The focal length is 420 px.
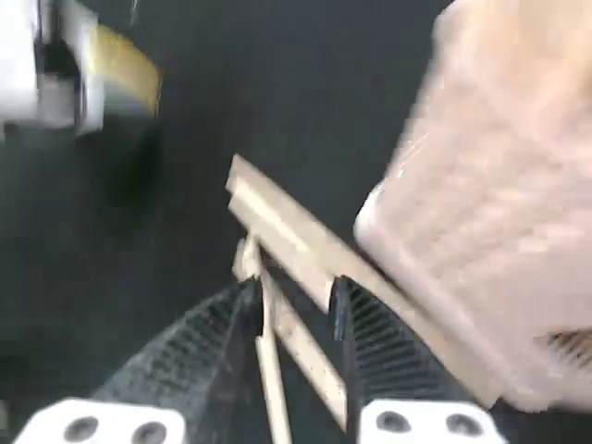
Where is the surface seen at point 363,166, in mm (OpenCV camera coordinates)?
(39, -38, 284)

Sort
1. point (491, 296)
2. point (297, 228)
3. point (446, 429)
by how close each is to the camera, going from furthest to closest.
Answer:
point (297, 228) > point (491, 296) > point (446, 429)

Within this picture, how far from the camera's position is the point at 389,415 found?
78 mm

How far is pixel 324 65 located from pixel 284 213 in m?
0.13

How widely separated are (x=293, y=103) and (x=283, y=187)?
69 mm

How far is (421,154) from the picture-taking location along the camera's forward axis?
167mm

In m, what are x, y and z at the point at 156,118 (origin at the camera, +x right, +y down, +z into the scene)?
(-0.105, -0.073, 0.294)

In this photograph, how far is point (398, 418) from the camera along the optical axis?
0.255 feet

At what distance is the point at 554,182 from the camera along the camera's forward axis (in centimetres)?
12.5

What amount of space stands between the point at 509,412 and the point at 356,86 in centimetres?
23.3

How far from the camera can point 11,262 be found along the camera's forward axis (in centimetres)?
25.7

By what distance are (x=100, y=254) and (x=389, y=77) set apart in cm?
23.6

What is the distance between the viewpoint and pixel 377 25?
13.23 inches

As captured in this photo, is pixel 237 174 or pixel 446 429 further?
pixel 237 174

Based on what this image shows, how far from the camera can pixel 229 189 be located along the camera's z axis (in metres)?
0.27

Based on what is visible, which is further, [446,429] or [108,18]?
[108,18]

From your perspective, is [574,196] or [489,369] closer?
[574,196]

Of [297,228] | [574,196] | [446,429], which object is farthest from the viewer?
[297,228]

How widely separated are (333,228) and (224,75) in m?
0.14

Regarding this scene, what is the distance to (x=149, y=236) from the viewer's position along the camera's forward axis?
0.844 ft

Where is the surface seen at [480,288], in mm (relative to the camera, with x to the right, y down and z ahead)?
(81, 31, 194)

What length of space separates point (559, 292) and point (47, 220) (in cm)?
28.0

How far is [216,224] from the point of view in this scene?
0.863 ft
